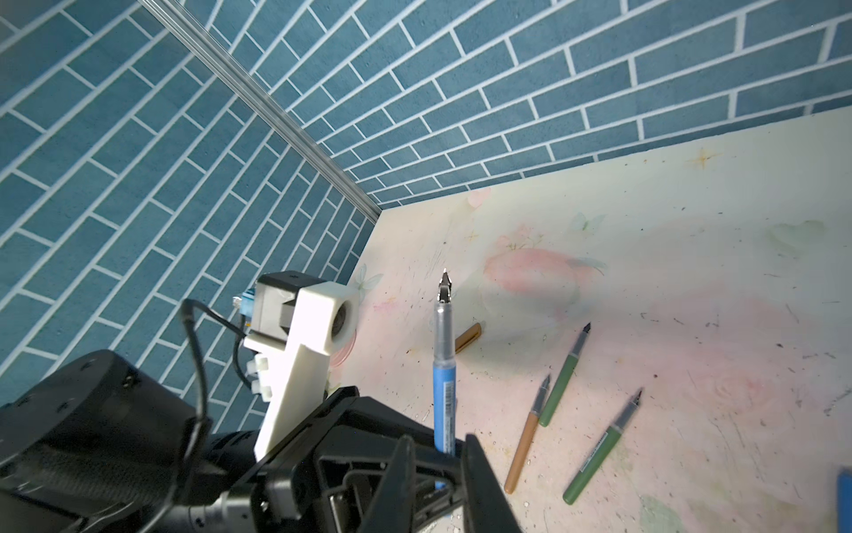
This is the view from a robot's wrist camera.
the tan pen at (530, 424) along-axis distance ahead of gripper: 16.7 centimetres
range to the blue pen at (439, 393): 14.3 centimetres
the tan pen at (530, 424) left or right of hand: right
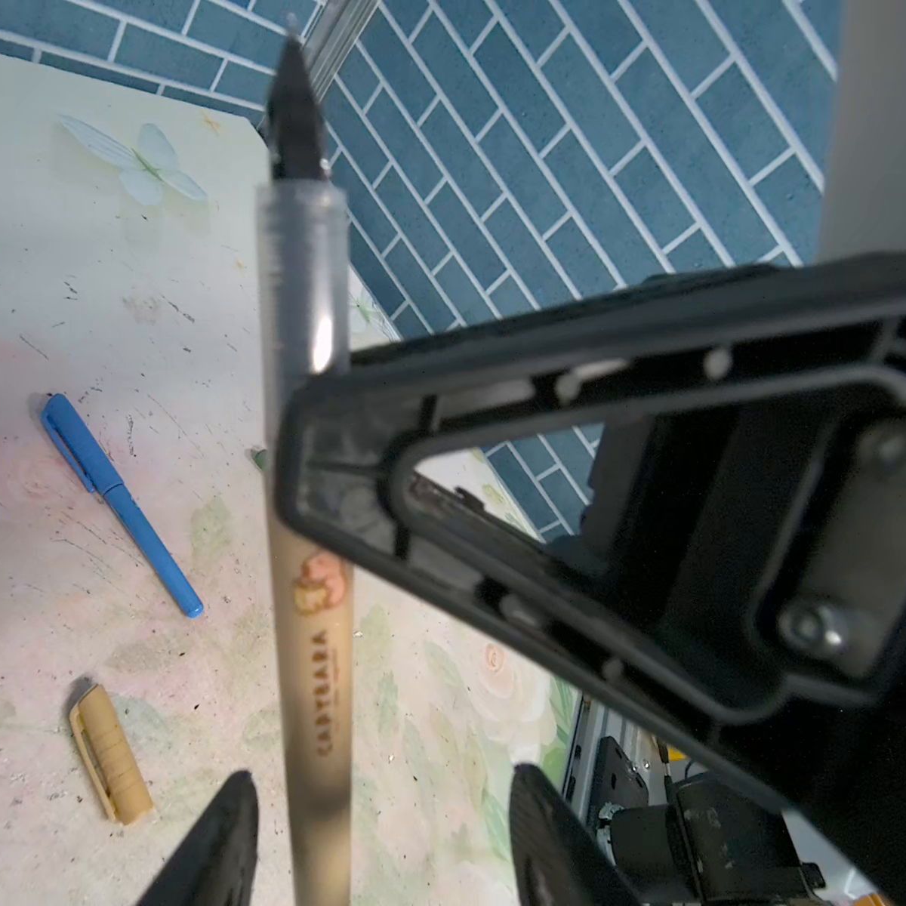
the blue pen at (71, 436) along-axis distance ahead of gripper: 19.4 centimetres
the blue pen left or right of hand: left
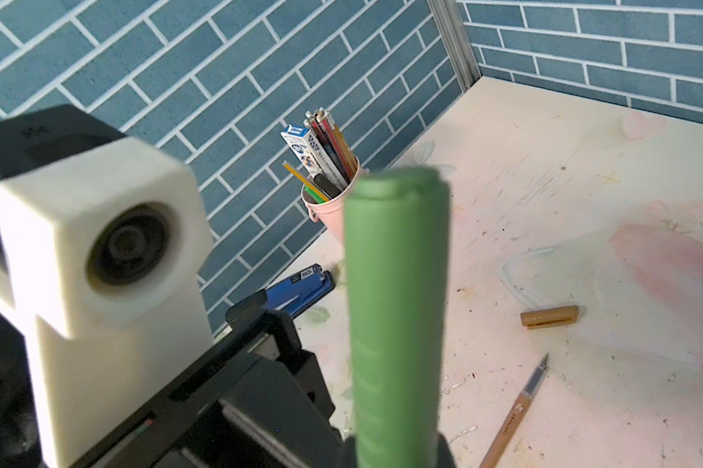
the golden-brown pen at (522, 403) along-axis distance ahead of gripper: 22.8 centimetres
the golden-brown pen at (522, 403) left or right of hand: right
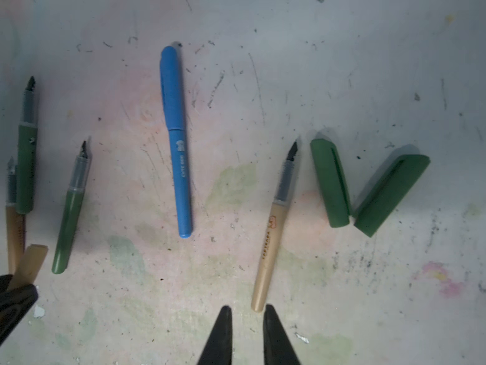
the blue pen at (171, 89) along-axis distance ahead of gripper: 11.7 centimetres
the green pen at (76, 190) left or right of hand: left
